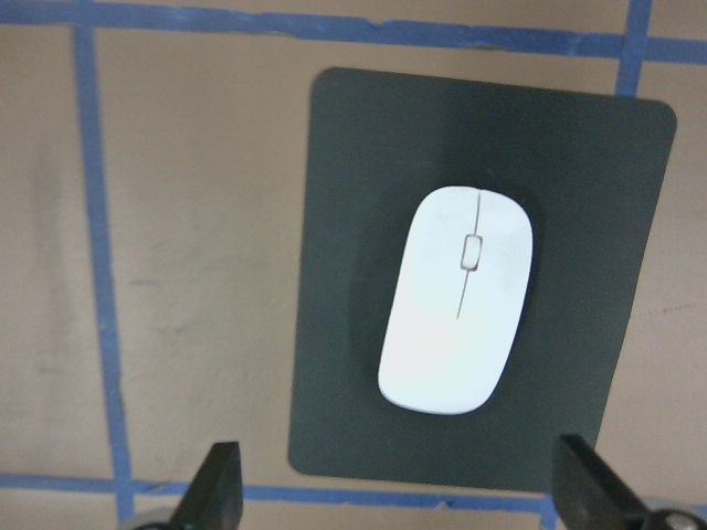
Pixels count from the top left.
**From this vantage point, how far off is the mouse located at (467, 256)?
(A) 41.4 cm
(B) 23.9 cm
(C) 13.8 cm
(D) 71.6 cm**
(B)

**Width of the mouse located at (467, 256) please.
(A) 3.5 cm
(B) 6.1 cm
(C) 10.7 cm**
(B)

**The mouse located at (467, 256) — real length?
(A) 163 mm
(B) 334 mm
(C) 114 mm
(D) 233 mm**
(C)

